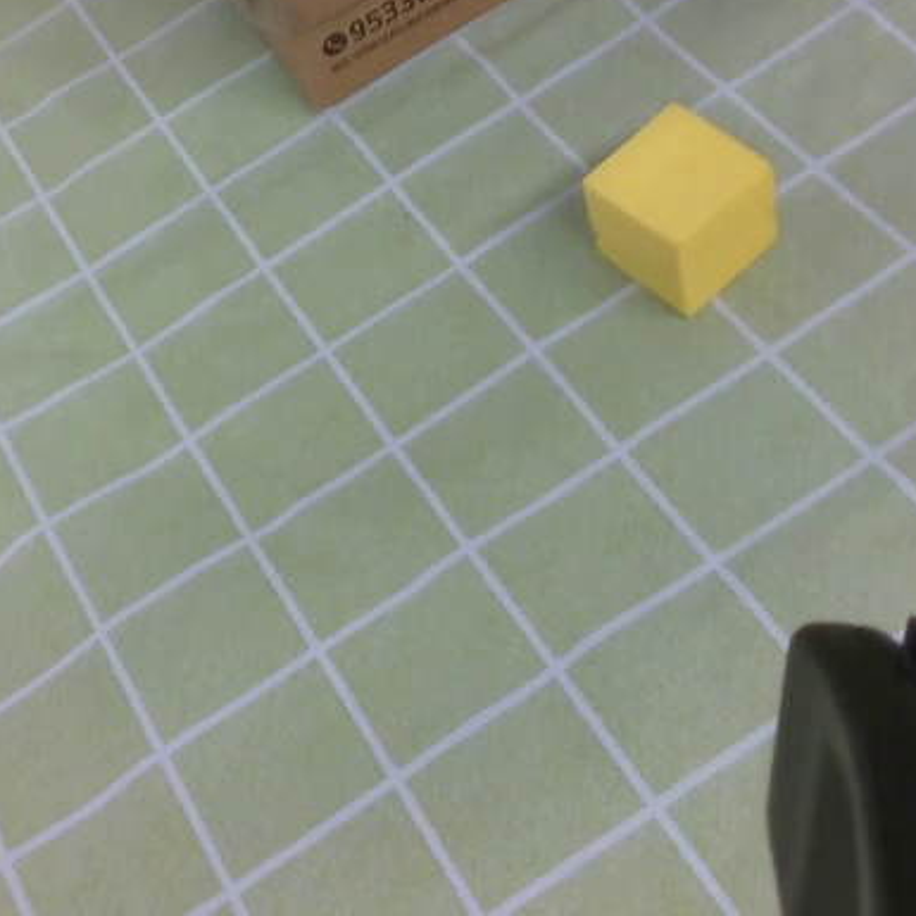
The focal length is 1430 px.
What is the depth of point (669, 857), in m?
0.332
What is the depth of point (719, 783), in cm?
33.7
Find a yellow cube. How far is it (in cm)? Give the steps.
Pixel: (681, 208)
Opposite edges: (616, 267), (749, 148)
Apparent span = sqrt((749 - 616)^2 + (267 - 148)^2) = 178 px
Actual span ≈ 5.0 cm
Distance from the camera = focal length * actual span / apparent span = 1430 * 5.0 / 178 = 40.2 cm
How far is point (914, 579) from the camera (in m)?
0.350
